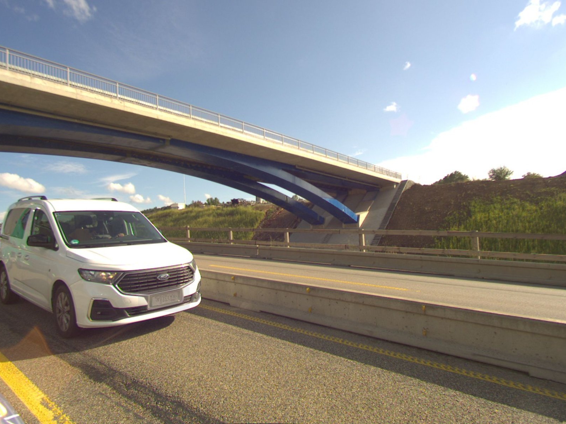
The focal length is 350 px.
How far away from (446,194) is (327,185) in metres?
15.2

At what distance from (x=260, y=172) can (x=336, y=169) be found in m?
10.7

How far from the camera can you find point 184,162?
102 feet

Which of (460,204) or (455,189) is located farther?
(455,189)

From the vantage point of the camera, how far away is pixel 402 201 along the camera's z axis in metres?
48.2

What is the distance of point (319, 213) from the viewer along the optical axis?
5438cm

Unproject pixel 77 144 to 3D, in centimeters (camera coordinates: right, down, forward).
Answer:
(-1433, -459, 2383)

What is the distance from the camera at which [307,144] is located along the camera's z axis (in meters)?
33.8

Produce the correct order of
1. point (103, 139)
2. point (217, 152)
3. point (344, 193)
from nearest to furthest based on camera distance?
point (103, 139) < point (217, 152) < point (344, 193)

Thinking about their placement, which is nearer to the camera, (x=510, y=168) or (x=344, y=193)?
(x=344, y=193)

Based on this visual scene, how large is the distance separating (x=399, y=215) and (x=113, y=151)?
34.2 metres

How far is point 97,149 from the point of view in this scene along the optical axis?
79.8ft

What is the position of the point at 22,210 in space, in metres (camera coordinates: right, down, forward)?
(-4.35, -0.03, 5.66)

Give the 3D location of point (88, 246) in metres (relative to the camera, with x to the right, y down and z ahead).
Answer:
(-2.93, 0.51, 5.15)

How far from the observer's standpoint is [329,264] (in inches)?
508

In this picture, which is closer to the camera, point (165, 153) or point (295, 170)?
point (165, 153)

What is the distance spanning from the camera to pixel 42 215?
5708 millimetres

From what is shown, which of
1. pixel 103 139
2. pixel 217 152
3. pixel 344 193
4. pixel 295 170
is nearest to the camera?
pixel 103 139

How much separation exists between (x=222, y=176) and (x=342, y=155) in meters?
13.7

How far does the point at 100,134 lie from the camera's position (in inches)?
790

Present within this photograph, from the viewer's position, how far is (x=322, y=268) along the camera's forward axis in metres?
11.4

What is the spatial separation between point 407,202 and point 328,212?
11.4 meters

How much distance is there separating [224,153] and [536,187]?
3561 cm
